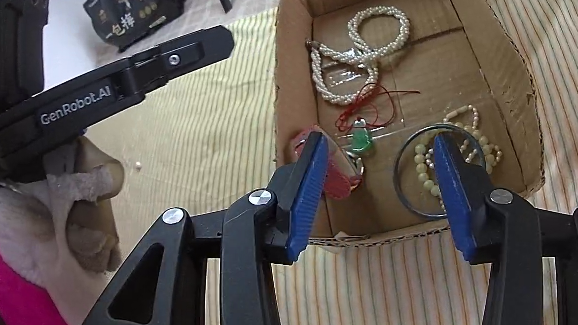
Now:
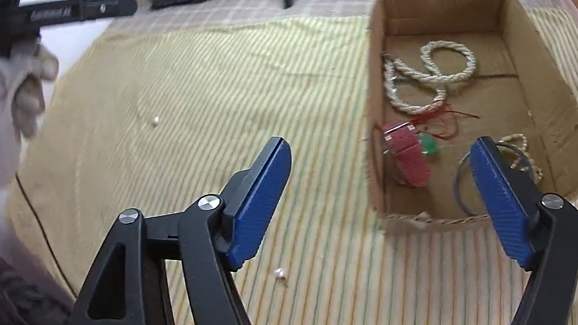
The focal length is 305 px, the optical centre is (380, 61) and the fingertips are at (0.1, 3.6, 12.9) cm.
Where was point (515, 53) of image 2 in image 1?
[456, 1]
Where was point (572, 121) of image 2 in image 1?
[524, 88]
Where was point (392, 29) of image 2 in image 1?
[317, 9]
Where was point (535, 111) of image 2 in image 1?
[486, 71]
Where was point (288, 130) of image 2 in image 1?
[235, 149]
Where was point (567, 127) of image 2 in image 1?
[520, 95]
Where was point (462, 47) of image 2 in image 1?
[393, 9]
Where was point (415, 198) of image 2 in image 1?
[356, 201]
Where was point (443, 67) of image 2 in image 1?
[373, 40]
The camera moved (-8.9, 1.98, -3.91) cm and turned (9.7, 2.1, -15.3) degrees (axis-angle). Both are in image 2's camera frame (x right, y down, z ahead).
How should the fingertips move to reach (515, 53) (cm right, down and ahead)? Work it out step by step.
In image 1: (456, 1)
Lens distortion: too large to triangulate
Depth by eye: about 33.2 cm
Right of the camera: about 15.8 cm
Down from the camera: about -1.0 cm
From the fingertips = (right, down, depth) - fingertips = (15.8, -1.0, 33.2) - (0.1, 3.6, 12.9) = (15.7, -4.6, 20.3) cm
If I closed now, would that point be between the fingertips? no
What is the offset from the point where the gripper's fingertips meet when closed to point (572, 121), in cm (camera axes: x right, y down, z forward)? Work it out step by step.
In image 1: (524, 88)
Lens distortion: too large to triangulate
Depth by eye: about 22.1 cm
Right of the camera: about 16.6 cm
Down from the camera: about 5.2 cm
From the fingertips = (right, down, depth) - fingertips = (16.6, 5.2, 22.1) - (0.1, 3.6, 12.9) = (16.5, 1.6, 9.2) cm
If I closed now, would that point be between the fingertips? no
